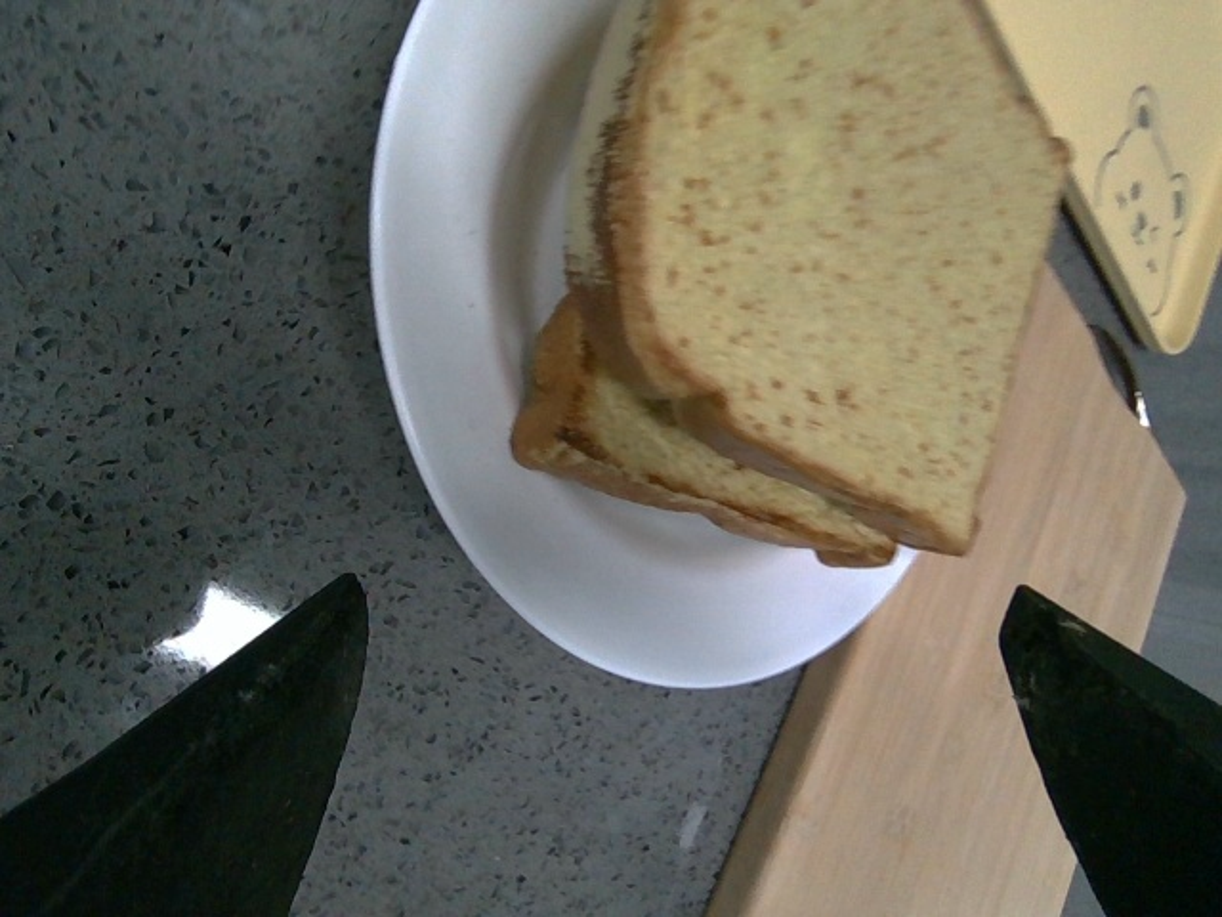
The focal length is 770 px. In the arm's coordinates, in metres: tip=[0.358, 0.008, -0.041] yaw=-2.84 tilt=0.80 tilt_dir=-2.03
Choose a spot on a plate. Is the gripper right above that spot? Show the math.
Plate: at (655, 597)
Where the gripper would land: (495, 566)
Error right in the picture: about 0.047 m
Error up in the picture: about -0.010 m
Picture right, in the arm's axes = (cos(yaw), sin(yaw)) = (cos(-2.84), sin(-2.84)) = (-0.955, -0.297)
Picture up, in the arm's axes = (-sin(yaw), cos(yaw)) = (0.297, -0.955)
Move = error right * picture right + error up * picture up = 0.047 * (-0.955, -0.297) + (-0.010) * (0.297, -0.955) = (-0.048, -0.004) m
Goal = tip + move = (0.358, 0.008) + (-0.048, -0.004) = (0.310, 0.004) m
Distance to move = sqrt((-0.048)^2 + (-0.004)^2) = 0.048 m
Lined up (within 0.02 m)? 0.048 >= 0.02, so no
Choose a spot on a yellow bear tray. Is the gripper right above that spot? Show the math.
Yellow bear tray: at (1121, 75)
Where the gripper would land: (495, 566)
Error right in the picture: about 0.331 m
Error up in the picture: about 0.214 m
Picture right, in the arm's axes = (cos(yaw), sin(yaw)) = (cos(-2.84), sin(-2.84)) = (-0.955, -0.297)
Picture up, in the arm's axes = (-sin(yaw), cos(yaw)) = (0.297, -0.955)
Move = error right * picture right + error up * picture up = 0.331 * (-0.955, -0.297) + 0.214 * (0.297, -0.955) = (-0.253, -0.303) m
Goal = tip + move = (0.358, 0.008) + (-0.253, -0.303) = (0.105, -0.295) m
Distance to move = sqrt((-0.253)^2 + (-0.303)^2) = 0.395 m
Lined up (within 0.02 m)? 0.395 >= 0.02, so no
